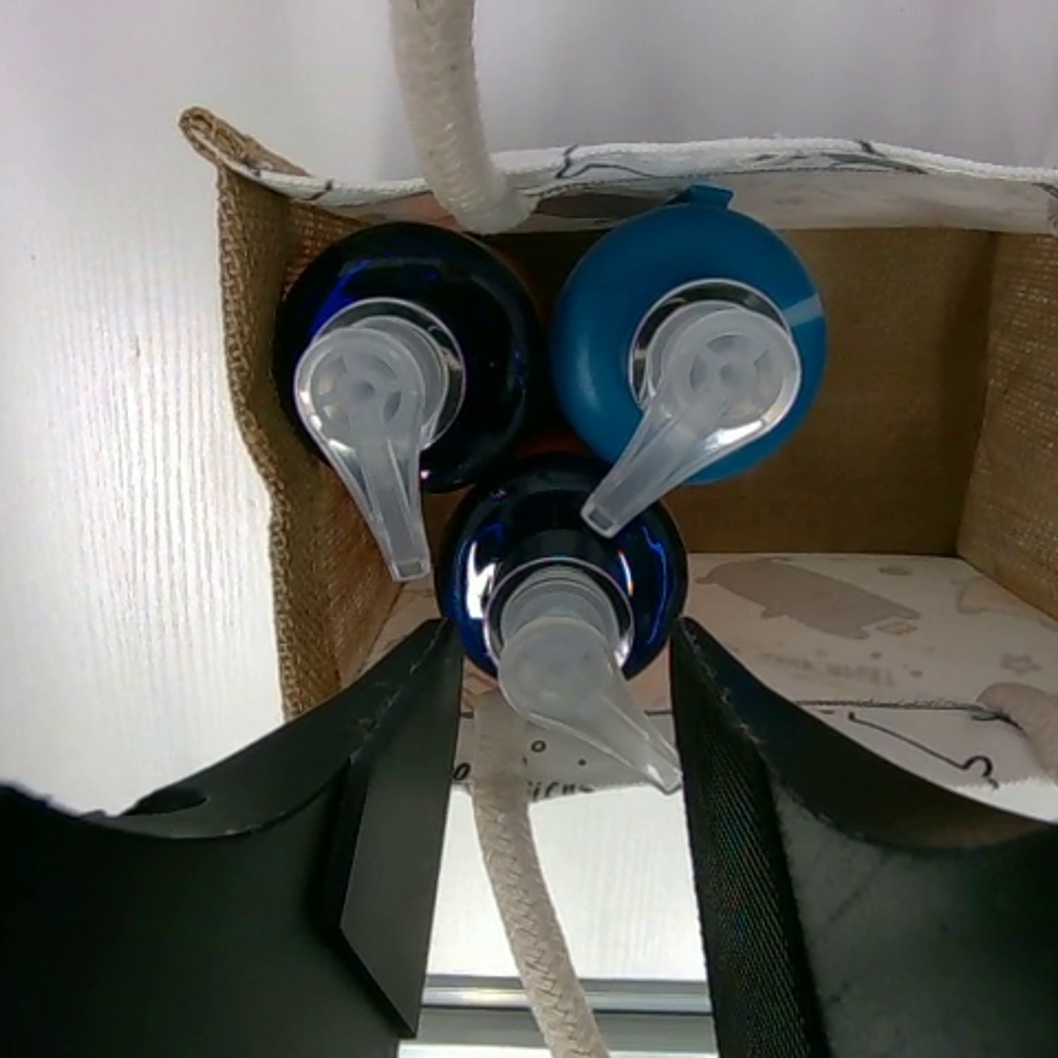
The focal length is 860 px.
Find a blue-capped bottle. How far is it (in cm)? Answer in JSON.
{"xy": [406, 342], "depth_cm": 13.5}
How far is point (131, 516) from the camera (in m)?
0.324
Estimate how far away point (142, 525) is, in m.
0.325
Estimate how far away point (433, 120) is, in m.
0.113
